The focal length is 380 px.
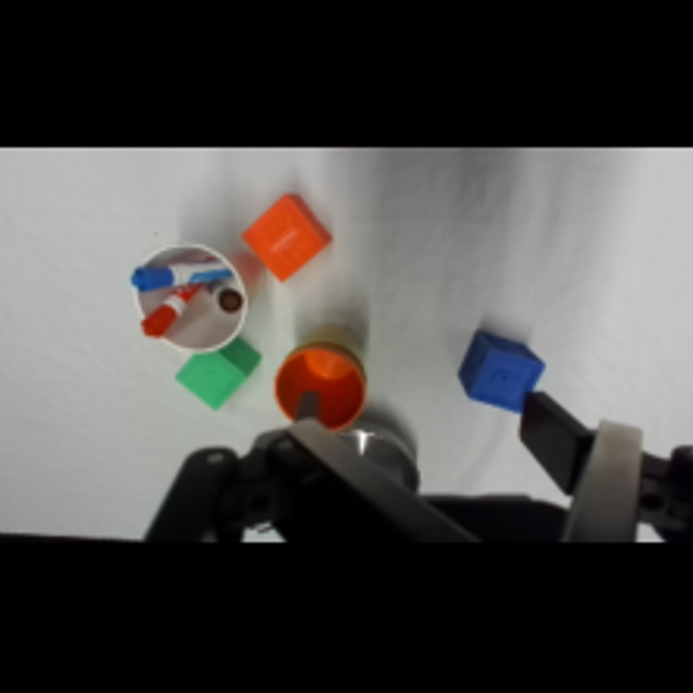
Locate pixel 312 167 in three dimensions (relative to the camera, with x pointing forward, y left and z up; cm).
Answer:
(36.1, 3.3, 17.0)

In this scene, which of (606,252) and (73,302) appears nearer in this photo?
(606,252)

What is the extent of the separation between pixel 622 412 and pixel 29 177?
0.674 m

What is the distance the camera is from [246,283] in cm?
31.4

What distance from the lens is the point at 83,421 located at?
483 millimetres

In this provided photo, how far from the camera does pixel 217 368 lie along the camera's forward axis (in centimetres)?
38.6

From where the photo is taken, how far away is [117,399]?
46.7 centimetres

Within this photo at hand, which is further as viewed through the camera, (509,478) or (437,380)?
(509,478)

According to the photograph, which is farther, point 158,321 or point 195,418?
point 195,418

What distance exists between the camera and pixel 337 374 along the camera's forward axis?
407 millimetres

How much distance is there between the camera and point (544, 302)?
1.268 ft

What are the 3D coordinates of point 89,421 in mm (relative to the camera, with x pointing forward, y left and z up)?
(482, 327, -96)

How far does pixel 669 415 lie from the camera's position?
417mm

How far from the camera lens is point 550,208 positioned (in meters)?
0.357

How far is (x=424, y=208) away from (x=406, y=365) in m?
0.164

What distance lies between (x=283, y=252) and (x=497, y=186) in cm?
20.7

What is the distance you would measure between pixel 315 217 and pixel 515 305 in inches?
8.72

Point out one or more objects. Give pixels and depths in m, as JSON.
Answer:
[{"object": "blue cube", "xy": [500, 371], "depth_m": 0.360}]
